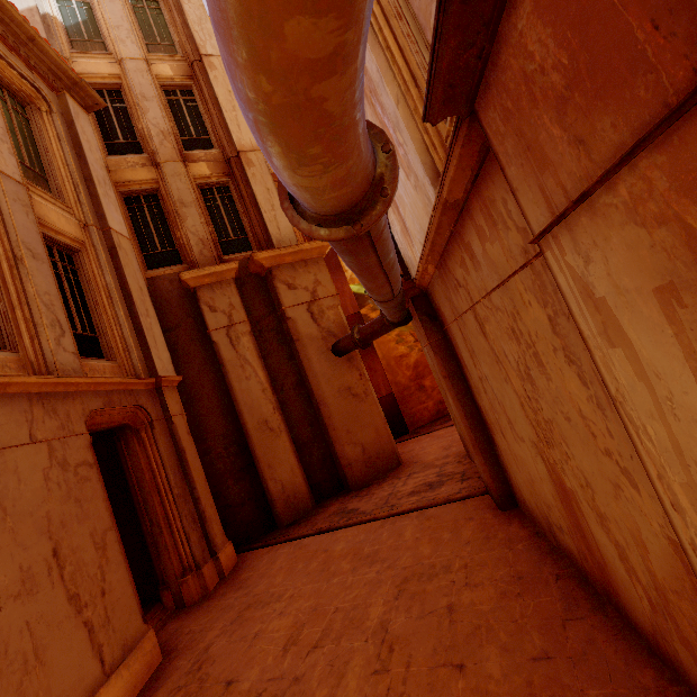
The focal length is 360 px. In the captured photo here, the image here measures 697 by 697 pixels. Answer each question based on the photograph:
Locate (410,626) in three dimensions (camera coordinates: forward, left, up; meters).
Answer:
(4.20, -0.72, -3.22)

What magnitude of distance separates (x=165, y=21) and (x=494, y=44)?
56.4ft

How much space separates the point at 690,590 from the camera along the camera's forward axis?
2.06 m

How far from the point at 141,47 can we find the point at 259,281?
8900 mm

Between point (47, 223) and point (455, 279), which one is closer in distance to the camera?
point (455, 279)

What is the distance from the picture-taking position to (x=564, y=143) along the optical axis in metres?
1.26

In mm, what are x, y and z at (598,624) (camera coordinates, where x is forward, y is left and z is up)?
(3321, -2274, -2509)

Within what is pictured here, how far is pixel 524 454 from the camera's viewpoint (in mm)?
4318

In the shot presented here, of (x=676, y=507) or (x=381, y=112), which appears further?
(x=381, y=112)

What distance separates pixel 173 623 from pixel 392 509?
15.2ft

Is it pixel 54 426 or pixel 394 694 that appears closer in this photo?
pixel 394 694

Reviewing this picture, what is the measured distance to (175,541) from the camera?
23.8 feet

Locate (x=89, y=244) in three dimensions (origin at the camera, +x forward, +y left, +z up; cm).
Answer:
(813, 592, 238)

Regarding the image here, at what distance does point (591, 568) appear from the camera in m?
3.58

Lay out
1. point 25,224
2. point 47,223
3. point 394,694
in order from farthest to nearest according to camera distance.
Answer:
1. point 47,223
2. point 25,224
3. point 394,694

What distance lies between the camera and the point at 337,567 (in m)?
6.29

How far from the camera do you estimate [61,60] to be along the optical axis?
8.73 metres

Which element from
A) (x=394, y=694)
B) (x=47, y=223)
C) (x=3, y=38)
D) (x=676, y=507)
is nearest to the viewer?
(x=676, y=507)

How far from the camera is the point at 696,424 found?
1.20 m

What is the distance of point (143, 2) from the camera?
1271cm

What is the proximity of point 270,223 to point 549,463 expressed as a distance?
10.7 meters

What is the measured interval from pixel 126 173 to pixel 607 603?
14.0m

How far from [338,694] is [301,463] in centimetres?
709
